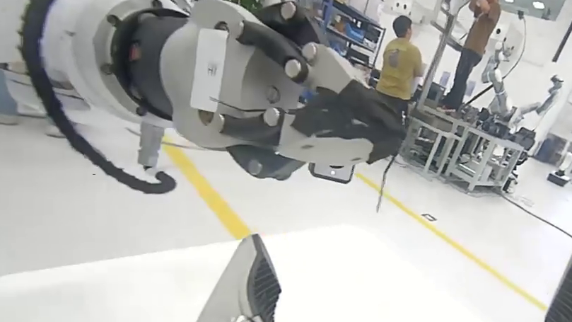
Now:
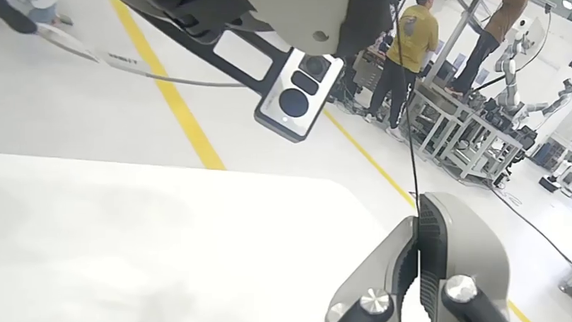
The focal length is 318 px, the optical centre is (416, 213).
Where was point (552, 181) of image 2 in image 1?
[560, 175]
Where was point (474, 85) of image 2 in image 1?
[465, 99]
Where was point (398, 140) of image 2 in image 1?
[401, 166]
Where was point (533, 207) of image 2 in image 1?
[547, 205]
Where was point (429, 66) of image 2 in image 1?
[418, 91]
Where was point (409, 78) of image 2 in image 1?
[402, 106]
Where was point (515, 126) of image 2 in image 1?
[512, 130]
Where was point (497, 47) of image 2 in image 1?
[480, 60]
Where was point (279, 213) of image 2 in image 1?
[313, 270]
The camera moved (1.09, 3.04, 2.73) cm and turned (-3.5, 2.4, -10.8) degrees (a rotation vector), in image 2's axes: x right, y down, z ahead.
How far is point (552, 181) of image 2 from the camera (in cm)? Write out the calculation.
Match in image 1: (560, 175)
Lens distortion: small
With the camera's turn undone = (560, 175) rotated by (3.5, -2.4, 10.8) degrees = (551, 182)
Disparity in x = 551 - 552 = -1 px, too small to triangulate
Estimated depth: about 657.6 cm
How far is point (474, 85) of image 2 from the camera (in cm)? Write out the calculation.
Match in image 1: (465, 99)
Lens distortion: small
With the camera's turn undone = (465, 99) rotated by (3.5, -2.4, 10.8) degrees = (475, 88)
Disparity in y = 88 - 85 = 3 px, too small to triangulate
Estimated depth: about 427.0 cm
